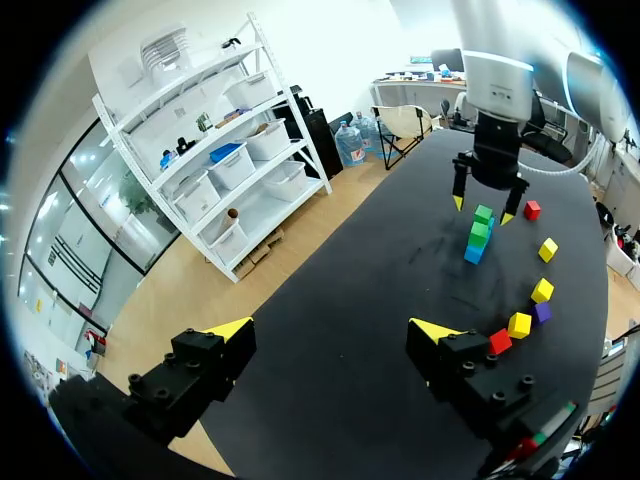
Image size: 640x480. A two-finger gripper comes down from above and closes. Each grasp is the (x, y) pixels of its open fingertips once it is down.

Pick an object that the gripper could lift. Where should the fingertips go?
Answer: [[462, 239], [489, 248]]

